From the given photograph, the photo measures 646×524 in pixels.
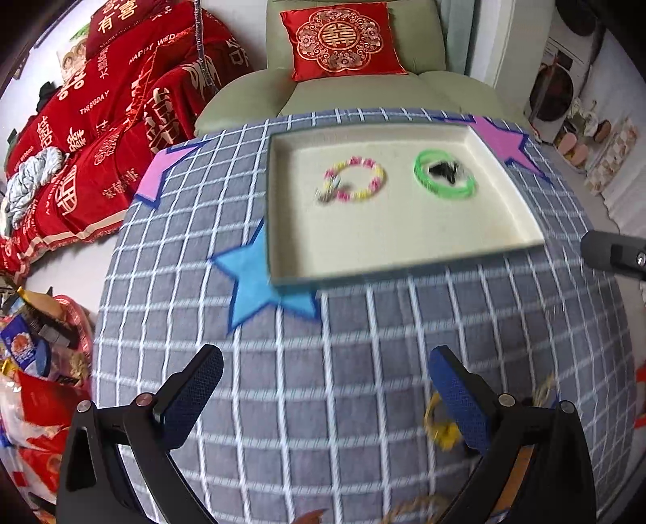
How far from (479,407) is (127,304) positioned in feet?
1.071

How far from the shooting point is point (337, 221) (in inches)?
9.57

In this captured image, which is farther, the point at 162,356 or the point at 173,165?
the point at 173,165

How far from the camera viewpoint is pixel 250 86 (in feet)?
1.851

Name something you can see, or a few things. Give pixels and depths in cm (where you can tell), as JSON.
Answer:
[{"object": "cream tray", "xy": [404, 250], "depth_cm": 22.6}, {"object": "pale green armchair", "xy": [355, 93], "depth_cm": 56.8}, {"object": "red cushion", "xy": [343, 40]}, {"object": "yellow bracelet", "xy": [440, 427]}, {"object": "black hair clip", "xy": [442, 171], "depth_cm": 25.6}]

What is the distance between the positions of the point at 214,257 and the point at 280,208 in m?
0.086

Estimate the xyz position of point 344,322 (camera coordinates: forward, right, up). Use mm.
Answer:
(204, 16, -39)

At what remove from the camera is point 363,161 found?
0.891ft

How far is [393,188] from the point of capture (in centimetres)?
25.9

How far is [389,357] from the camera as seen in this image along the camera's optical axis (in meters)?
0.189

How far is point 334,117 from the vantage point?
34.2 centimetres

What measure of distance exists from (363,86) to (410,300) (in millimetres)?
716

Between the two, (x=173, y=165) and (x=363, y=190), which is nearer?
(x=363, y=190)

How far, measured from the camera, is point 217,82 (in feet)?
2.383

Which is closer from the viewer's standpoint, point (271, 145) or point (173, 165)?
point (271, 145)

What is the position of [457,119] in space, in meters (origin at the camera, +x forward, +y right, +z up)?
(0.336, 0.236, 0.282)

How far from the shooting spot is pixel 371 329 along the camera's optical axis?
0.199 metres

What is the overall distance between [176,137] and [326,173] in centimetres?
72.0
